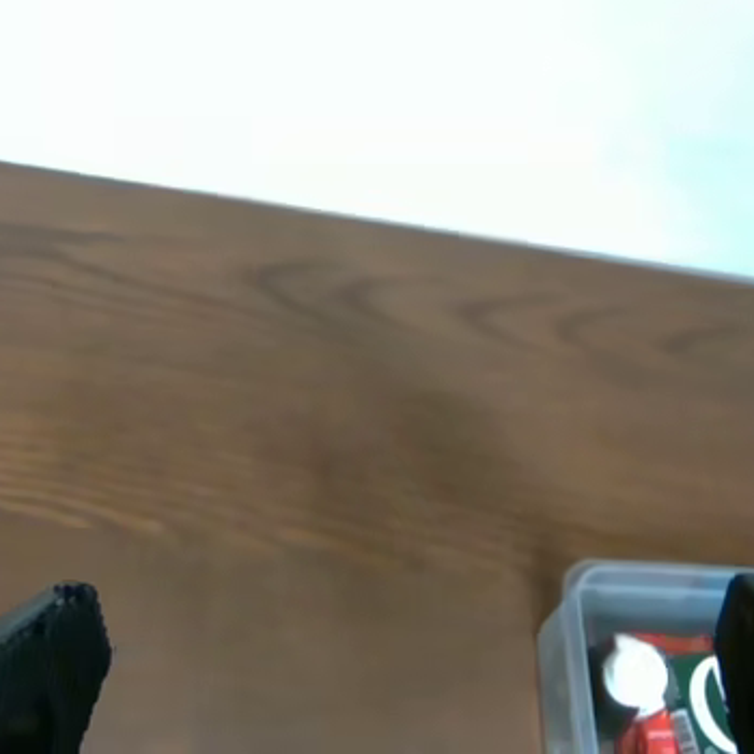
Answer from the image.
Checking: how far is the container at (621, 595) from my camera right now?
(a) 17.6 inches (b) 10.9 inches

(a) 17.6 inches

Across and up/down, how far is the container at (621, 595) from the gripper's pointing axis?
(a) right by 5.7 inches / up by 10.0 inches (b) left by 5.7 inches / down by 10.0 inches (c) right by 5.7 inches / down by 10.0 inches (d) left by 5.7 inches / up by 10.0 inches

(c) right by 5.7 inches / down by 10.0 inches

